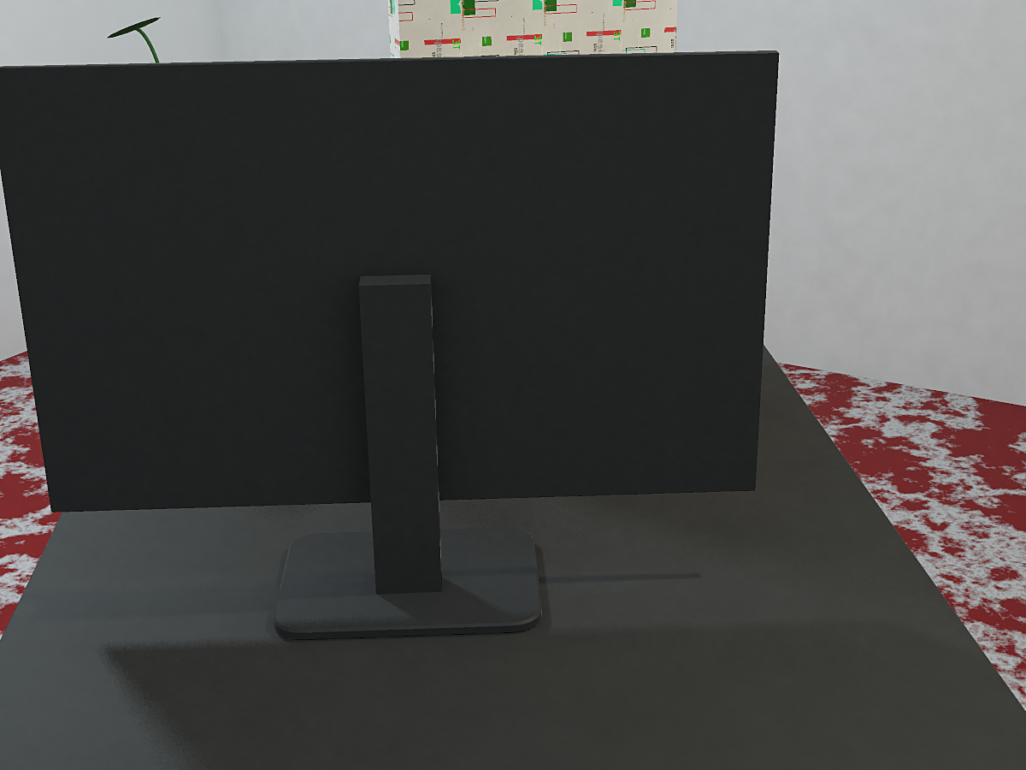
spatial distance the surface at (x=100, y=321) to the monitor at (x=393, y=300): 23.5 cm
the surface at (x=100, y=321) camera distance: 111.6 cm
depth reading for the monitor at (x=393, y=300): 109.2 cm
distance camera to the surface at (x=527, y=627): 114.5 cm
